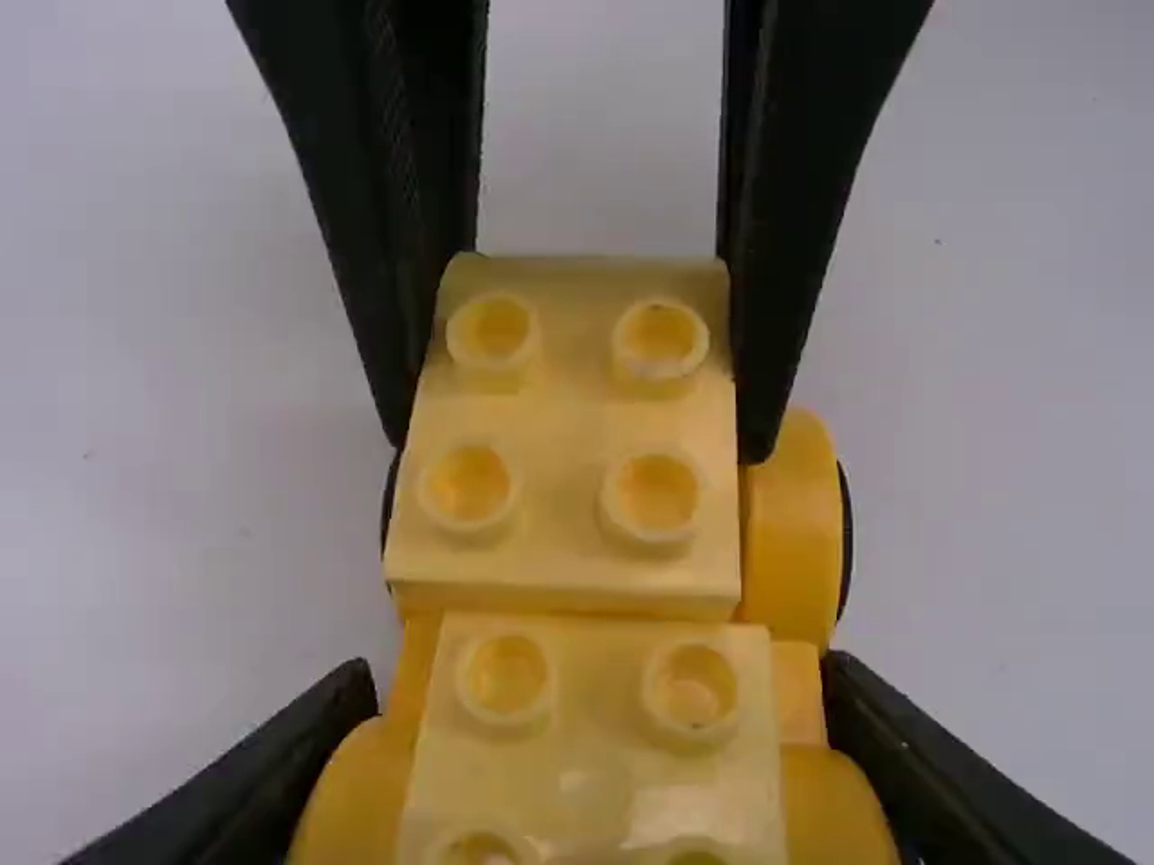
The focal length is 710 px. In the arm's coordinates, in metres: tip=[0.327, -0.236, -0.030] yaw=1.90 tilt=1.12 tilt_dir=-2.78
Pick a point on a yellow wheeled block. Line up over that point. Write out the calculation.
Yellow wheeled block: pixel (567, 482)
Spot straight below the gripper: (595, 694)
Offset right in the picture ~ 0.000 m
Offset up in the picture ~ 0.006 m
Picture right, in the arm's axes = (cos(yaw), sin(yaw)) = (cos(1.90), sin(1.90)) = (-0.323, 0.946)
Picture up, in the arm's axes = (-sin(yaw), cos(yaw)) = (-0.946, -0.323)
Move = offset right * picture right + offset up * picture up = 0.000 * (-0.323, 0.946) + 0.006 * (-0.946, -0.323) = (-0.006, -0.002) m
New position = tip + move = (0.327, -0.236) + (-0.006, -0.002) = (0.321, -0.238) m
Length of the move = sqrt((-0.006)**2 + (-0.002)**2) = 0.006 m
Lined up already (within 0.02 m)? 0.006 < 0.02, so yes
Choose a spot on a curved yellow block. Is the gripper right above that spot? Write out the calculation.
Curved yellow block: pixel (835, 820)
Spot straight below the gripper: (595, 694)
Offset right in the picture ~ 0.021 m
Offset up in the picture ~ -0.021 m
Picture right, in the arm's axes = (cos(yaw), sin(yaw)) = (cos(1.90), sin(1.90)) = (-0.323, 0.946)
Picture up, in the arm's axes = (-sin(yaw), cos(yaw)) = (-0.946, -0.323)
Move = offset right * picture right + offset up * picture up = 0.021 * (-0.323, 0.946) + (-0.021) * (-0.946, -0.323) = (0.013, 0.027) m
New position = tip + move = (0.327, -0.236) + (0.013, 0.027) = (0.340, -0.209) m
Length of the move = sqrt(0.013**2 + 0.027**2) = 0.030 m
Lined up (within 0.02 m)? 0.030 >= 0.02, so no
